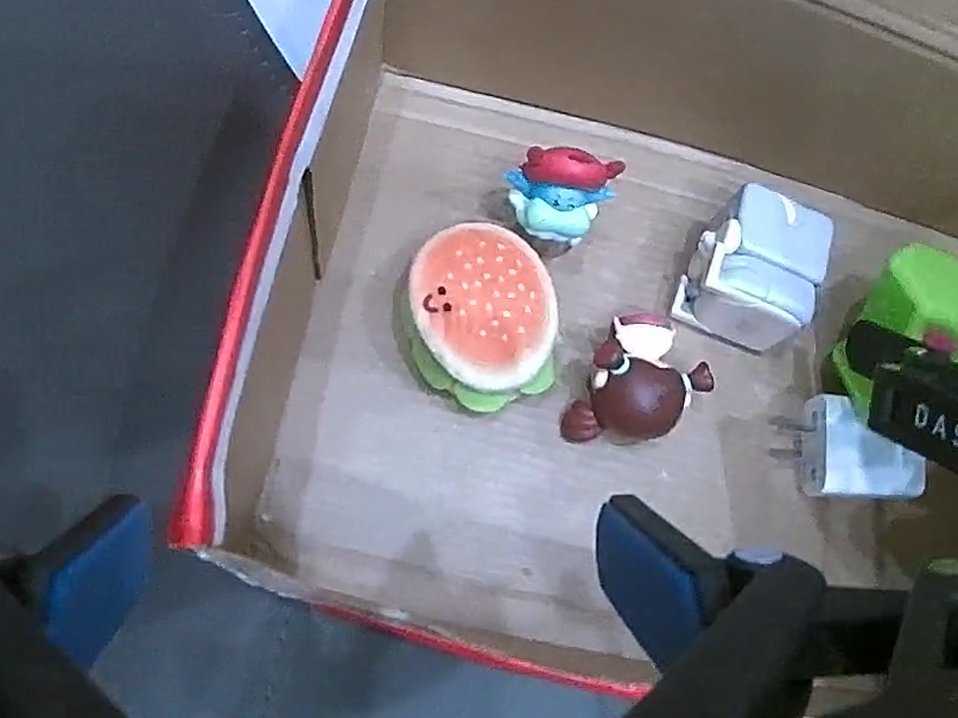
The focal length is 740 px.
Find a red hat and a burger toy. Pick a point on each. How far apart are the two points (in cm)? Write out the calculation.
Red hat: at (575, 169), depth ≈ 21.9 cm
Burger toy: at (476, 303), depth ≈ 22.8 cm
Offset in the image plane ≈ 5.1 cm
Depth offset = 22.8 - 21.9 = 0.9 cm
Straight-line distance = sqrt(offset in the image plane^2 + depth offset^2) = sqrt(5.1^2 + 0.9^2) = 5.2 cm
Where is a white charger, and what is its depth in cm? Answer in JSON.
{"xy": [845, 458], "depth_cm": 21.3}
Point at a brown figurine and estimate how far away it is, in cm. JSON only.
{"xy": [640, 399], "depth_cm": 22.6}
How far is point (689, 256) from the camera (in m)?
0.252
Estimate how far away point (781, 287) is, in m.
0.211
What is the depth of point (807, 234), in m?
0.214
